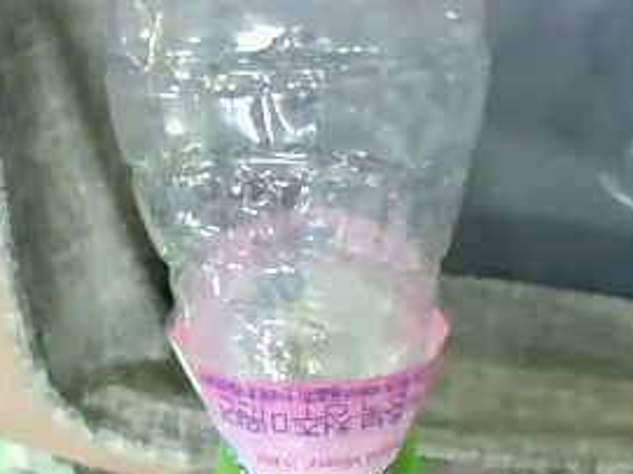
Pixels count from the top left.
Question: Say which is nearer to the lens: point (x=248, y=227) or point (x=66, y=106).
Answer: Comparing point (x=248, y=227) and point (x=66, y=106), the smaller distance from the camera belongs to point (x=248, y=227).

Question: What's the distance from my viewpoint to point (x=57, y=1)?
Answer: The range from the camera to point (x=57, y=1) is 222 mm.

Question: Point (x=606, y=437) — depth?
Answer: In this image, the depth of point (x=606, y=437) is roughly 230 mm.

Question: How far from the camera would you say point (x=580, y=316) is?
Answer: Along the camera's viewing axis, point (x=580, y=316) is 266 mm out.

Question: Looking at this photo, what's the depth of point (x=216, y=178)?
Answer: From the viewpoint of this photo, point (x=216, y=178) is 111 mm away.

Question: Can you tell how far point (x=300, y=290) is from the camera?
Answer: From the viewpoint of this photo, point (x=300, y=290) is 103 mm away.

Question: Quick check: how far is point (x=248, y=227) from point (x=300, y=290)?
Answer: Measured in 3D, the distance from point (x=248, y=227) to point (x=300, y=290) is 11 mm.

